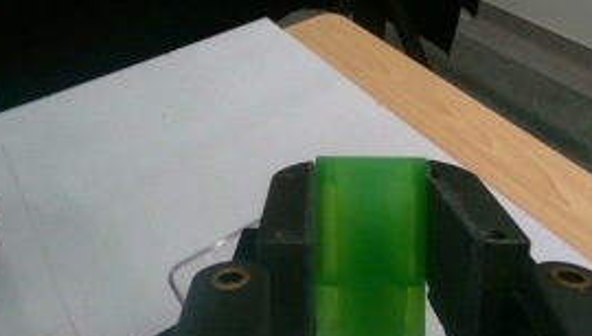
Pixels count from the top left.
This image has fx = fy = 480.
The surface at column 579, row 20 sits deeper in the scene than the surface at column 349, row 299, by 1490 millimeters.
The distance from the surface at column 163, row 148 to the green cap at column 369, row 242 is 355 millimeters.
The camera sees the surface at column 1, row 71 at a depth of 884 millimeters.
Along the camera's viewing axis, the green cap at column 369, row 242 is 84 millimeters out.
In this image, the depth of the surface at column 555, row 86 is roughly 1559 millimeters.
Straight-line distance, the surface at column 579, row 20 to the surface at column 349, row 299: 1852 millimeters.
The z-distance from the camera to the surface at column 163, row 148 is 415 millimeters.
